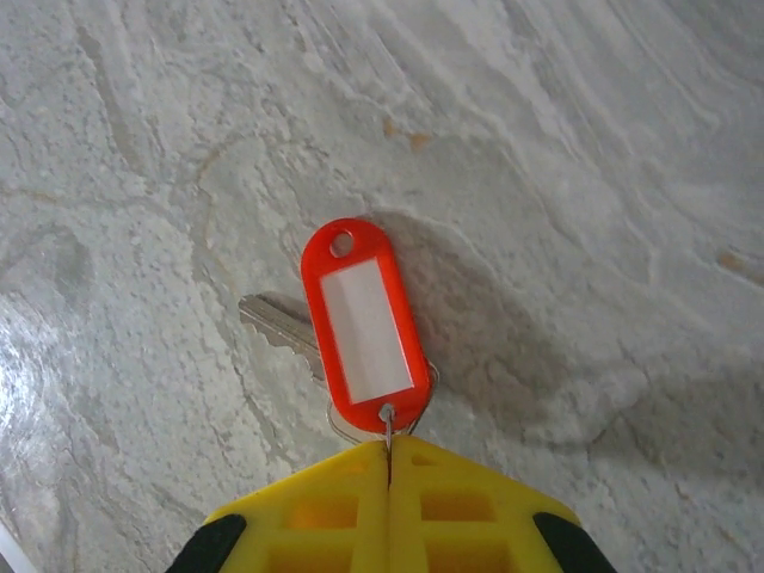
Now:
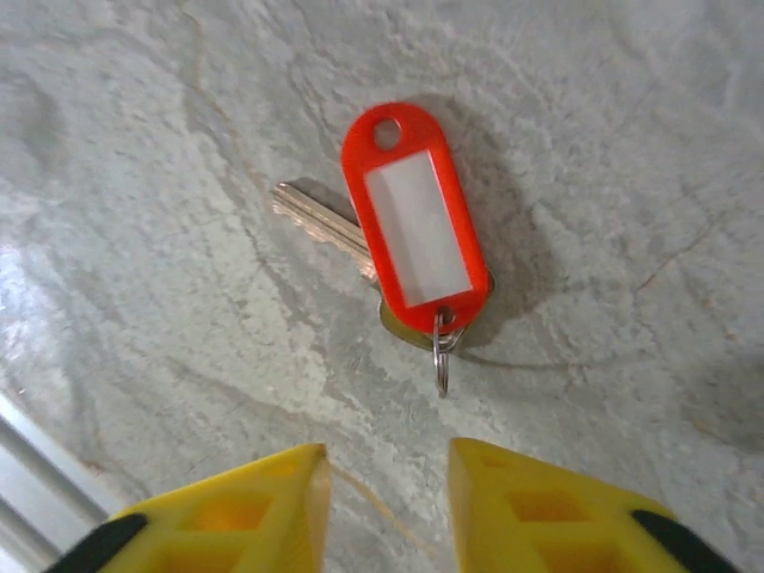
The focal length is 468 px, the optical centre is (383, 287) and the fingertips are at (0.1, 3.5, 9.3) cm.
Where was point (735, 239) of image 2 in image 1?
[676, 401]
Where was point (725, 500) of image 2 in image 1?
out of view
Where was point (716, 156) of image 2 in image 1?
[649, 326]
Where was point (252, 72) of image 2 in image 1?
[250, 236]
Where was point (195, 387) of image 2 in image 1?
[175, 516]
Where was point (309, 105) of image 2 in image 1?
[296, 264]
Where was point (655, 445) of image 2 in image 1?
out of view
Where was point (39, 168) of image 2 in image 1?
[66, 304]
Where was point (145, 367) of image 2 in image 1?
[131, 492]
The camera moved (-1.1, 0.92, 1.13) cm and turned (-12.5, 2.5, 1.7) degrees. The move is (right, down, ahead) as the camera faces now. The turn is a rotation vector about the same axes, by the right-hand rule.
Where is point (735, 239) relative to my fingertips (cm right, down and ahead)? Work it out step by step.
In image 1: (676, 401)
Lens distortion: small
Corrected for the turn = (676, 401) rotated by (12.5, -2.5, -1.7) degrees = (643, 287)
Shift in x = 643 − 735 = -92 px
Pixels from centre = 643 − 383 = 260 px
Depth = (focal length × move right − pixels from centre × move ahead) ÷ shift = (468 × (-1.1) − 260 × 1.13) ÷ (-92) = (-514.8 − 293.8) ÷ (-92) = -808.6 ÷ (-92) = 8.8 cm
Right of the camera = (x − centre x) × depth ÷ focal length = (735 − 383) × 8.8 ÷ 468 = 6.6 cm
Down from the camera = (y − centre y) × depth ÷ focal length = (239 − 287) × 8.8 ÷ 468 = -0.9 cm
Offset = (right, down, depth) − fingertips = (6.6, -0.9, 8.8) − (0.1, 3.5, 9.3) = (6.5, -4.4, -0.5) cm
Would the fingertips close on that exact spot? no
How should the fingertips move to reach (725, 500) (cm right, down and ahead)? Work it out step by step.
In image 1: out of view, so can't triangulate
Depth ≈ 9.9 cm
Right of the camera ≈ 7.4 cm
Down from the camera ≈ 4.6 cm
Offset = (right, down, depth) − fingertips = (7.4, 4.6, 9.9) − (0.1, 3.5, 9.3) = (7.3, 1.1, 0.6) cm
Would the fingertips close on that exact spot? no
